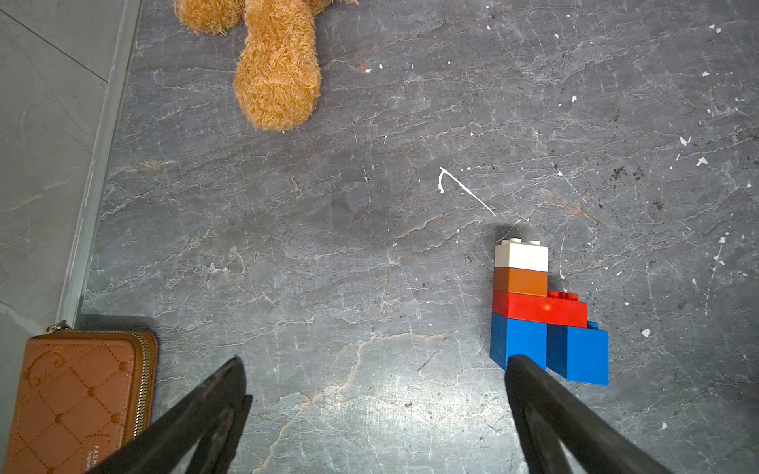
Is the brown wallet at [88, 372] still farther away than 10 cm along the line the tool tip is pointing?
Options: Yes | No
No
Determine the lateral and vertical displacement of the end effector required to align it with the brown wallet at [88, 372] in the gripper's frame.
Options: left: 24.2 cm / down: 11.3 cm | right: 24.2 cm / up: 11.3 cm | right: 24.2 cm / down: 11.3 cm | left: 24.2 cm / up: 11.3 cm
left: 24.2 cm / down: 11.3 cm
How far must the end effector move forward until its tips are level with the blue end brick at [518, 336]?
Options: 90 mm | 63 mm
90 mm
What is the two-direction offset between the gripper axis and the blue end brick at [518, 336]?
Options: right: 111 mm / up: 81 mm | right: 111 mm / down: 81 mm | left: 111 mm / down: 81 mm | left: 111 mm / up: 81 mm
right: 111 mm / down: 81 mm
